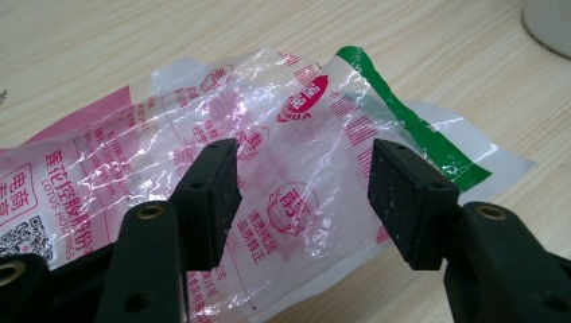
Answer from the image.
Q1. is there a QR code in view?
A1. Yes, there's a QR code near the left edge.

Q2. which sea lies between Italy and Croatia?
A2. The Adriatic Sea lies between Italy and Croatia.

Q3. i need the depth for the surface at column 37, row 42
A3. approximately 225 millimetres

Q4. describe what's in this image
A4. A crinkled clear plastic package with pink-red printing and a green strip lies on a light wood-grain surface, with two black gripper fingers in front of it.

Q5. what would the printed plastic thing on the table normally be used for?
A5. It's normally used for packaging and protecting a product, probably food.

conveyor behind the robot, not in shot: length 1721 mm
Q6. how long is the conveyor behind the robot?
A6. 1721 mm

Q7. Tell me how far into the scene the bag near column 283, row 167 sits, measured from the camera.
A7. approximately 118 millimetres

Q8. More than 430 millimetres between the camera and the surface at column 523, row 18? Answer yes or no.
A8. no

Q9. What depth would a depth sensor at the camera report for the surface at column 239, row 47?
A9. approximately 204 millimetres

